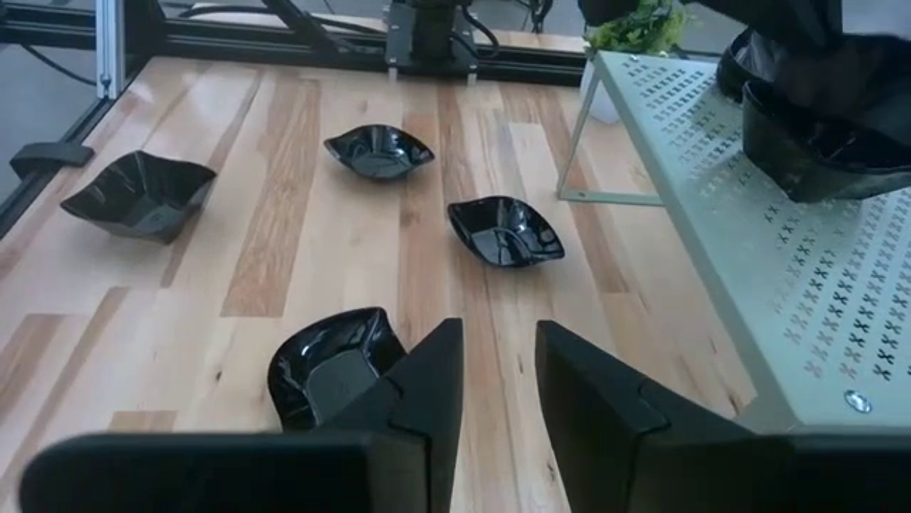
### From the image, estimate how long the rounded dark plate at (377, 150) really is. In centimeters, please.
I'd put the rounded dark plate at (377, 150) at 10.3 centimeters.

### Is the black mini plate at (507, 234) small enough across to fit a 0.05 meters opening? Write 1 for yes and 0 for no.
0

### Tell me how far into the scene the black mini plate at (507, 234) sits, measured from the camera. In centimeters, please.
The black mini plate at (507, 234) sits about 41.6 centimeters away.

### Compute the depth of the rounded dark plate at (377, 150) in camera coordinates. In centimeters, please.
Its depth is about 47.2 centimeters.

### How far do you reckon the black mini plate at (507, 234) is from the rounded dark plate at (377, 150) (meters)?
About 0.163 meters.

